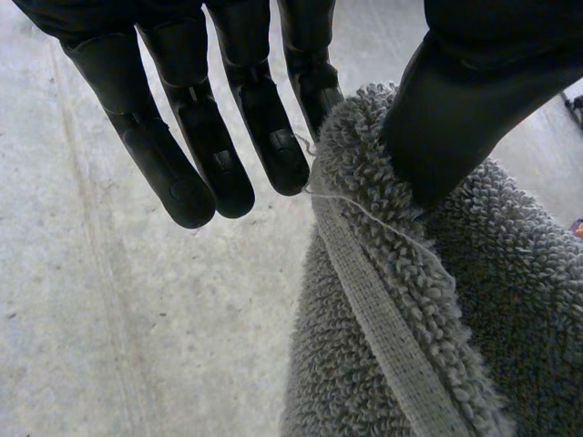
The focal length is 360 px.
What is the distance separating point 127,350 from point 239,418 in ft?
0.767

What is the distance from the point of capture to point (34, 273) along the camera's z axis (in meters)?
0.567

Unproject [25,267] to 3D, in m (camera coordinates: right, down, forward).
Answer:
(-0.425, 0.073, 0.565)

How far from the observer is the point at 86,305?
23.14 inches

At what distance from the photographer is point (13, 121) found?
63.2cm

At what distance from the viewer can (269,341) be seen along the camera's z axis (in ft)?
2.367

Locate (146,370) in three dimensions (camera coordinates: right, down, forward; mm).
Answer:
(-246, 250, 597)

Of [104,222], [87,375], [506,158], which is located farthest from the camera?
[506,158]

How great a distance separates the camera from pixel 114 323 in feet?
1.962

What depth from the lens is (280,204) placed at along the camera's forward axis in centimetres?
85.9

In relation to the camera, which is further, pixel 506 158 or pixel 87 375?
pixel 506 158

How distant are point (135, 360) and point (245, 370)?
7.86 inches

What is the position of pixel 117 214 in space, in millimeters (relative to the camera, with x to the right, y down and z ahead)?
(-326, -13, 665)

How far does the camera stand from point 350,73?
3.770 ft

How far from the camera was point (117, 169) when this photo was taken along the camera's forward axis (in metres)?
0.695

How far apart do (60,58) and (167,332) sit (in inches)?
23.16

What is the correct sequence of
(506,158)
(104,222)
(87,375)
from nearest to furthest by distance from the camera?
1. (87,375)
2. (104,222)
3. (506,158)

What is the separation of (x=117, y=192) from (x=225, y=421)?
0.464 metres

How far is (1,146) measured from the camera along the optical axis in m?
0.609

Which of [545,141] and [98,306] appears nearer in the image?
[98,306]

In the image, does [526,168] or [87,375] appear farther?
[526,168]

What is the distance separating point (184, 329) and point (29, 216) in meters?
0.323

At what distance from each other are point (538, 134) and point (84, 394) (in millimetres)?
1950
